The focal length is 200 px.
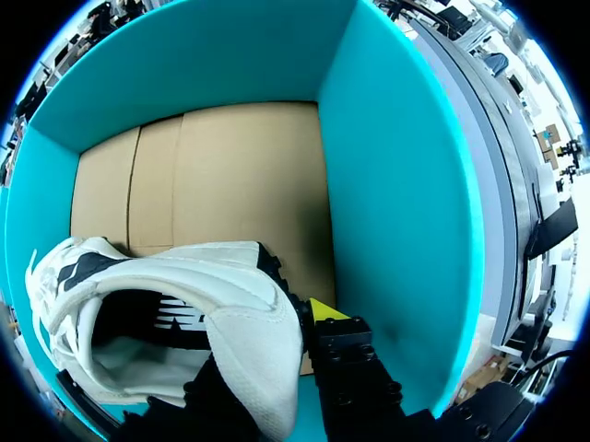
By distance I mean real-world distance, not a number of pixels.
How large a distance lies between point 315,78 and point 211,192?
0.144 m

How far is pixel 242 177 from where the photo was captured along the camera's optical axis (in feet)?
0.542

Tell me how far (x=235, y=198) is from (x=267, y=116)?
3.55 inches

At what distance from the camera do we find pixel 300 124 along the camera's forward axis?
0.577ft

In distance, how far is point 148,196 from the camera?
0.154 metres

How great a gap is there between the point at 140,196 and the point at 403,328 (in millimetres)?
235

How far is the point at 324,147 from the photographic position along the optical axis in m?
0.174

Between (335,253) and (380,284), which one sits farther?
(335,253)

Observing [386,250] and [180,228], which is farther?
[180,228]

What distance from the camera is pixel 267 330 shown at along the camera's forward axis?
0.214 feet

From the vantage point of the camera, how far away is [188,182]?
159 millimetres

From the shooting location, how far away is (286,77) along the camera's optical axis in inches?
5.52

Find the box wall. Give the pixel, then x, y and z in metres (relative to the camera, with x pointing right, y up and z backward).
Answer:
[396,185], at (0.046, 0.018, -0.076)

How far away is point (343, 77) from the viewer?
0.108m

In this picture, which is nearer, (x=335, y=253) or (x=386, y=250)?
(x=386, y=250)

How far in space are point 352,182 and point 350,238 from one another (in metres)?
0.038

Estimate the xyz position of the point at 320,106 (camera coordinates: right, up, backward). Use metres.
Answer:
(0.027, 0.122, -0.171)

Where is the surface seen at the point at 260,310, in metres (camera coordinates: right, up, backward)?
(-0.013, -0.033, -0.069)
